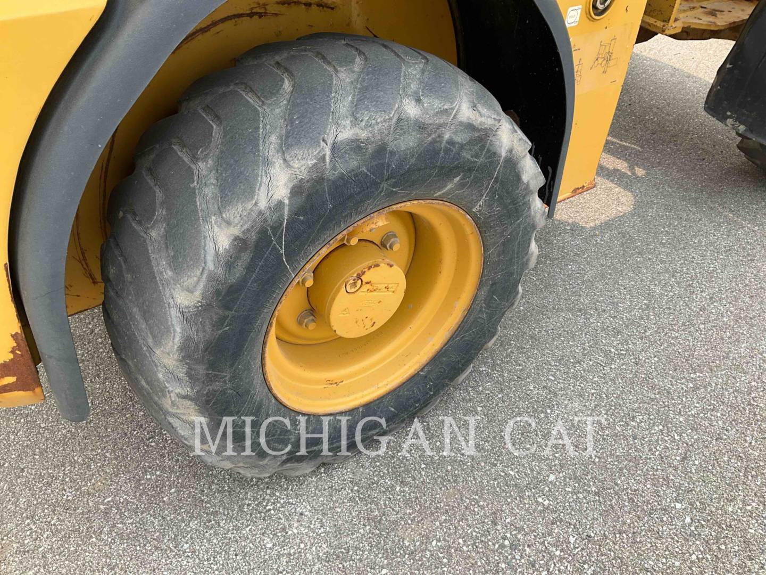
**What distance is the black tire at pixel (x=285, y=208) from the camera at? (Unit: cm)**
127.8 centimetres.

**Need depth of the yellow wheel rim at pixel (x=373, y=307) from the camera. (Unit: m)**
1.625 metres.

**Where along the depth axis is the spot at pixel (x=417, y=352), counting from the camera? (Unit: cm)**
177.2 centimetres.

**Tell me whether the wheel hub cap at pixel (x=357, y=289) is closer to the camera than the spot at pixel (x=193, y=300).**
No.

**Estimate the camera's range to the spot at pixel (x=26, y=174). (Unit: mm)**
1134 millimetres.

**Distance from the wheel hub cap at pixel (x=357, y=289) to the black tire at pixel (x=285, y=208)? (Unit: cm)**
33.8 centimetres.

